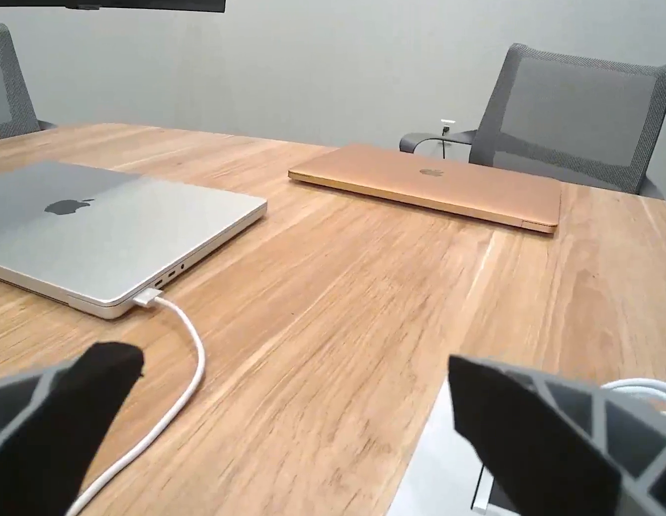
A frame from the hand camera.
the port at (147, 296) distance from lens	0.30 m
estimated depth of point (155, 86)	2.52 m
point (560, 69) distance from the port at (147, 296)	1.21 m
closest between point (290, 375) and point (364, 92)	point (290, 375)
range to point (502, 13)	2.08 m
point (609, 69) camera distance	1.08 m
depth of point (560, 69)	1.17 m
